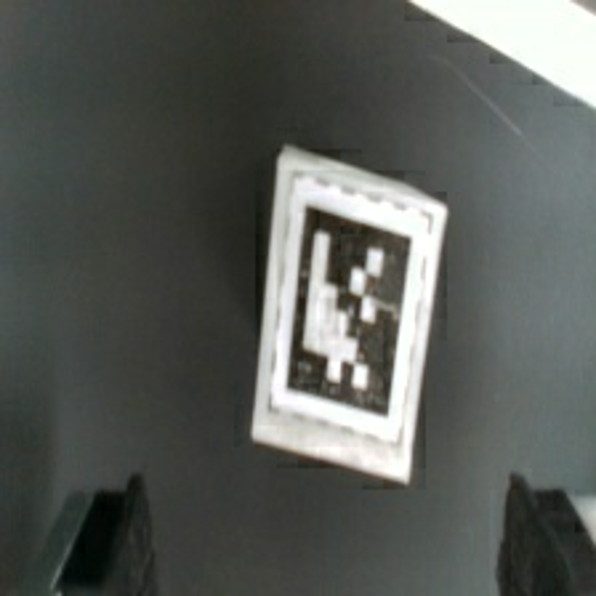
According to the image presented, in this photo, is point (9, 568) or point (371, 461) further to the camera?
point (9, 568)

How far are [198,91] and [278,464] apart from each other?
0.189 feet

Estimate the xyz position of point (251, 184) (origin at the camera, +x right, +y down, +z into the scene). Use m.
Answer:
(-0.013, -0.015, 0.104)

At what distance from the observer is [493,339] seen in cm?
10.9

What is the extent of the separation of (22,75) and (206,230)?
4.8 centimetres

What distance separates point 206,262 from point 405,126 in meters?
0.05

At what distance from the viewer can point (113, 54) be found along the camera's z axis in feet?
0.33

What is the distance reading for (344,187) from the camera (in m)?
0.08

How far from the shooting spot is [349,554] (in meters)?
0.12

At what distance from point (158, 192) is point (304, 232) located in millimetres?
46

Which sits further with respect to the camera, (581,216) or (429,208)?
(581,216)

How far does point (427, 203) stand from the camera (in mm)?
76

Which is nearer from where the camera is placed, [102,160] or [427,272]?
[427,272]

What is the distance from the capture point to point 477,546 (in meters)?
0.12

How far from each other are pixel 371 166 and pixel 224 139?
0.119 feet

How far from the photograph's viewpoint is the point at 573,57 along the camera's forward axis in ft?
0.33

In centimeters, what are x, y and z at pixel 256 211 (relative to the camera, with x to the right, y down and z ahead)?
(-1.1, -1.2, 10.5)

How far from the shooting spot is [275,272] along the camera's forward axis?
78 mm

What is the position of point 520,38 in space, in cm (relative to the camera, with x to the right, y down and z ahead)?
(5.2, -3.4, 10.0)

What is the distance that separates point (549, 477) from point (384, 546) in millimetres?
46

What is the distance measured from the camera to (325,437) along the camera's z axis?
0.268 ft
